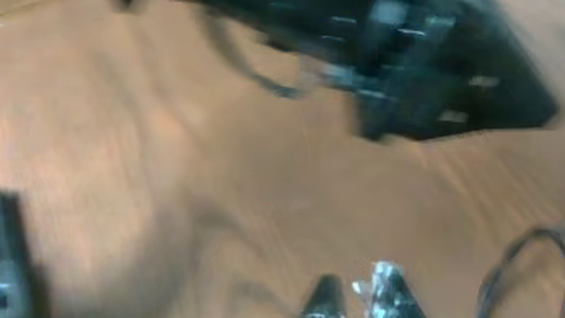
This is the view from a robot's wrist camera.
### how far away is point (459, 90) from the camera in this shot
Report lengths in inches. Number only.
8.4

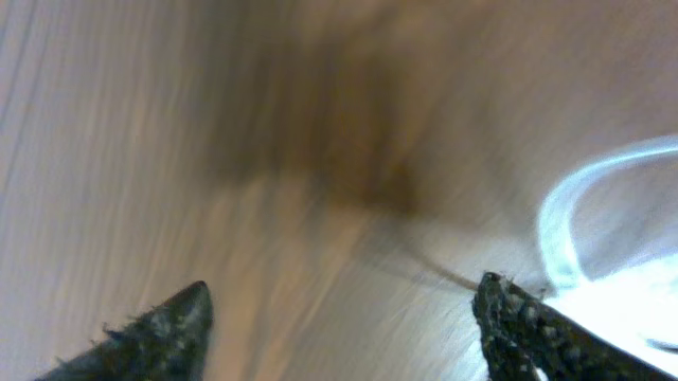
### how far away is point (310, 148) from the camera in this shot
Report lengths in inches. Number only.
5.6

